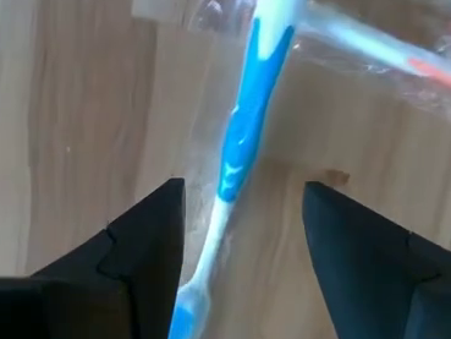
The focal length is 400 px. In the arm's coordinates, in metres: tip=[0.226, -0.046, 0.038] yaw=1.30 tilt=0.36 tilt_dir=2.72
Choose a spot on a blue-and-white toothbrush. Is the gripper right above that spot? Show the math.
Blue-and-white toothbrush: at (251, 121)
Where the gripper would land: (235, 192)
Gap right in the image: about 0.005 m
Gap up in the image: about 0.023 m
Image right, in the arm's axes = (cos(yaw), sin(yaw)) = (cos(1.30), sin(1.30)) = (0.267, 0.964)
Image up, in the arm's axes = (-sin(yaw), cos(yaw)) = (-0.964, 0.267)
Move = gap right * image right + gap up * image up = 0.005 * (0.267, 0.964) + 0.023 * (-0.964, 0.267) = (-0.021, 0.011) m
Target = tip + move = (0.226, -0.046) + (-0.021, 0.011) = (0.205, -0.035) m
Distance to move = sqrt((-0.021)^2 + 0.011^2) = 0.024 m
Lined up (within 0.02 m)? 0.024 >= 0.02, so no
